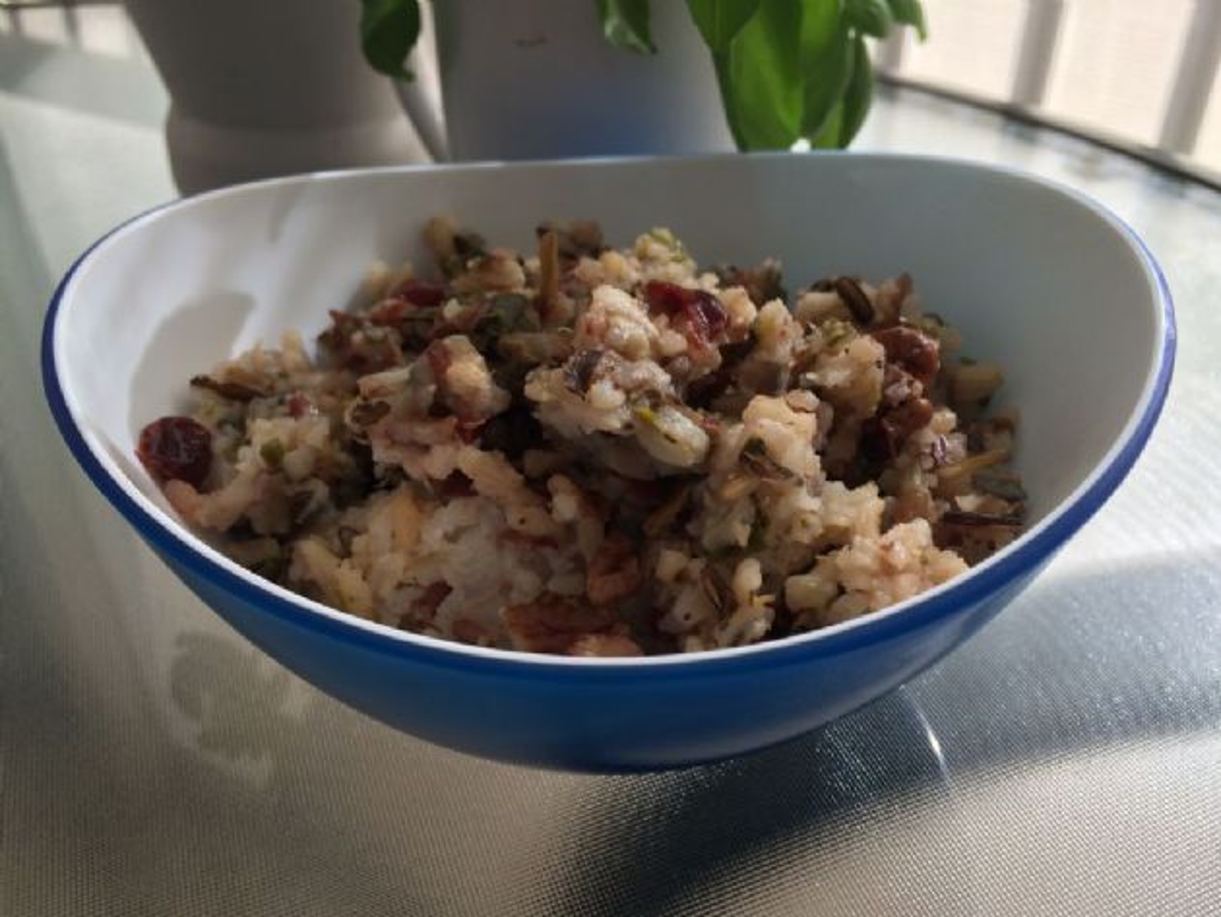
how long is the rice pilaf in bowl actually, not in the image
[A] 130 millimeters
[B] 69 millimeters
[A]
the depth at the pecan piece at column 555, row 623?
[A] 123 millimeters
[B] 254 millimeters
[C] 526 millimeters
[D] 1088 millimeters
[B]
Please compare the dried cranberry at column 690, row 309 and the green leaf at column 857, row 94 and say which is nearer to the camera.
[A] the green leaf
[B] the dried cranberry
[B]
I'm trying to tell which is farther from the camera, the rice pilaf in bowl or the blue bowl rim.
[A] the rice pilaf in bowl
[B] the blue bowl rim
[A]
How much distance lies between the dried cranberry at column 690, row 309 and the green leaf at column 857, row 94, point to point?
[A] 204 millimeters
[B] 20 millimeters
[C] 43 millimeters
[D] 93 millimeters
[D]
